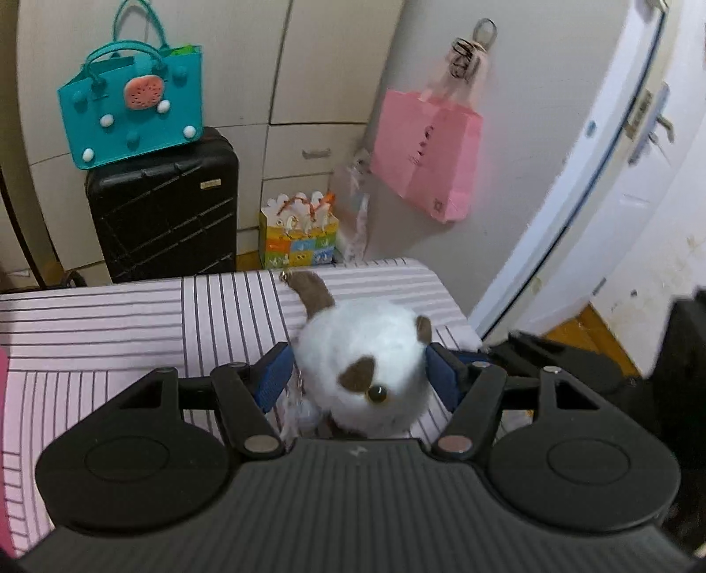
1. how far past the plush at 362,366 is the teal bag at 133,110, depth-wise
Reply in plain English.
About 13 inches.
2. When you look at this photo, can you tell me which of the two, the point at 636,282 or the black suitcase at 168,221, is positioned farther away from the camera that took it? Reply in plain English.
The point at 636,282, it's more distant.
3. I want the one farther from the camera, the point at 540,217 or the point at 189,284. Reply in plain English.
The point at 540,217, by depth.
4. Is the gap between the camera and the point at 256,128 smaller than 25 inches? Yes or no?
No
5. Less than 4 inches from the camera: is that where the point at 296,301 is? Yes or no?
No
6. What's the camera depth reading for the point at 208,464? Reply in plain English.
About 2 inches.
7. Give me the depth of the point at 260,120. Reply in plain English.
Depth: 32 inches.
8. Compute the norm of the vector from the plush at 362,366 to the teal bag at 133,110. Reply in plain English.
Estimated: 25 inches.
